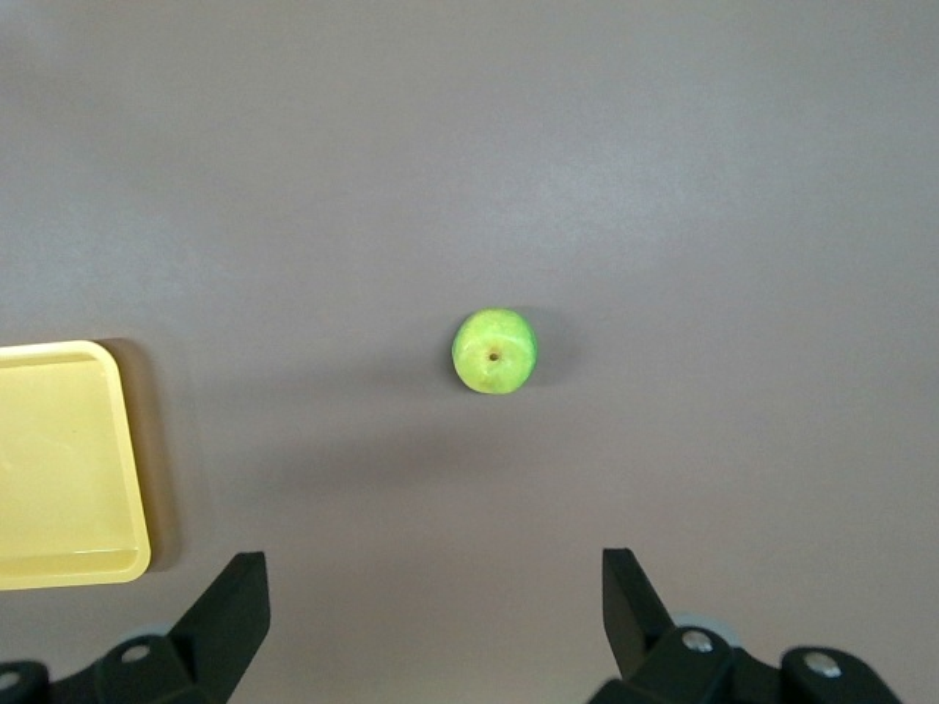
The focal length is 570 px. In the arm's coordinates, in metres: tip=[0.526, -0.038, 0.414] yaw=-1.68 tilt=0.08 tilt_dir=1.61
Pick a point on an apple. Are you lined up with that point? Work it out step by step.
Apple: at (496, 349)
Spot straight below the gripper: (489, 370)
Offset right in the picture ≈ 0.007 m
Offset up in the picture ≈ 0.019 m
Picture right, in the arm's axes = (cos(yaw), sin(yaw)) = (cos(-1.68), sin(-1.68)) = (-0.109, -0.994)
Picture up, in the arm's axes = (-sin(yaw), cos(yaw)) = (0.994, -0.109)
Move = offset right × picture right + offset up × picture up = 0.007 × (-0.109, -0.994) + 0.019 × (0.994, -0.109) = (0.018, -0.009) m
Goal = tip + move = (0.526, -0.038) + (0.018, -0.009) = (0.544, -0.047) m
Length of the move = √(0.018² + (-0.009)²) = 0.02012 m
Lined up (within 0.02 m)? 0.02012 ≥ 0.02, so no
